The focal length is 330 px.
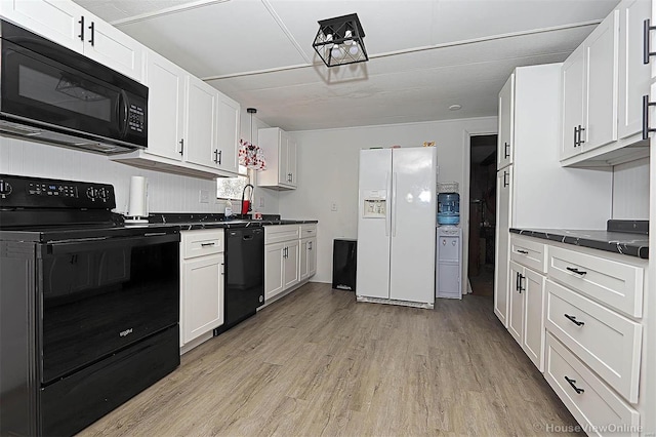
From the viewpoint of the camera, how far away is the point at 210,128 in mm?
2928

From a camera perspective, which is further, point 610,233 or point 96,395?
point 610,233

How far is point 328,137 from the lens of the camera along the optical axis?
4.93 metres

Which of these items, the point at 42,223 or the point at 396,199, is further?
the point at 396,199

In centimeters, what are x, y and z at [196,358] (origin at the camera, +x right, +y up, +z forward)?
(-91, -97, 226)

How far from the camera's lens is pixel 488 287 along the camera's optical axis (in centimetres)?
471

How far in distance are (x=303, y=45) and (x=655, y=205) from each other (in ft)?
7.52

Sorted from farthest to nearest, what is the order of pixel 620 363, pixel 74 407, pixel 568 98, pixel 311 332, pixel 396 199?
1. pixel 396 199
2. pixel 311 332
3. pixel 568 98
4. pixel 74 407
5. pixel 620 363

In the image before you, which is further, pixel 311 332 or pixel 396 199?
pixel 396 199

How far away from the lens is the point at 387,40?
243 cm

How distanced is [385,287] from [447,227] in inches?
46.7

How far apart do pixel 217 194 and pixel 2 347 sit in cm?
243

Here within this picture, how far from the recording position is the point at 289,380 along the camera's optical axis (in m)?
2.01

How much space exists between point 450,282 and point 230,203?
9.56 ft

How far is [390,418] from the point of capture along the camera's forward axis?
165 centimetres

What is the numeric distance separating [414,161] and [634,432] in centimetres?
289

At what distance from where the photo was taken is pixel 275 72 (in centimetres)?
297

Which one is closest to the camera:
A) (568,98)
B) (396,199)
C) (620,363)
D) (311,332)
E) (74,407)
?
(620,363)

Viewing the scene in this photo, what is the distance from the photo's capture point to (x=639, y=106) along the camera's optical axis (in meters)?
1.51

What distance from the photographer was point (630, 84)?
5.23 ft

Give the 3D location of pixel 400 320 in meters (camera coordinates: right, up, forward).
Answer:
(0.71, -1.00, 3.20)

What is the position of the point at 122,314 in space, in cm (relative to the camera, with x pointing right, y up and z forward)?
(-106, -50, 169)

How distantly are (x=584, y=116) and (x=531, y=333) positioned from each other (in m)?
1.41
